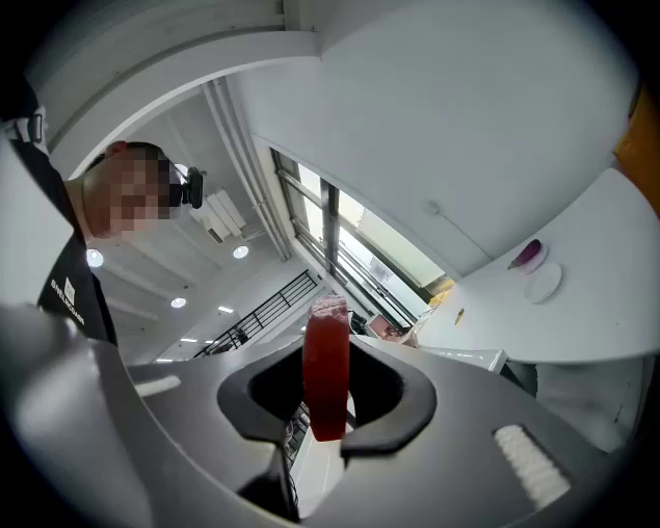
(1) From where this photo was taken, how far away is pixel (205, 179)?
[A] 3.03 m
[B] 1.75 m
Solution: A
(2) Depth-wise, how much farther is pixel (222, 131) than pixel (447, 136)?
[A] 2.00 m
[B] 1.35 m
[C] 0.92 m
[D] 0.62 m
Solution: B
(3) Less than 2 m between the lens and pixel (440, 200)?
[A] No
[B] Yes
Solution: B
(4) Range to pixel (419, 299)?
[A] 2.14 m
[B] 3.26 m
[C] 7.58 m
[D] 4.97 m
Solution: A
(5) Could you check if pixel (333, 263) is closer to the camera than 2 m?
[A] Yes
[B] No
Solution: B
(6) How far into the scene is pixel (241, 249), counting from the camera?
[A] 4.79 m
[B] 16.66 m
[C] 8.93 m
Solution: A
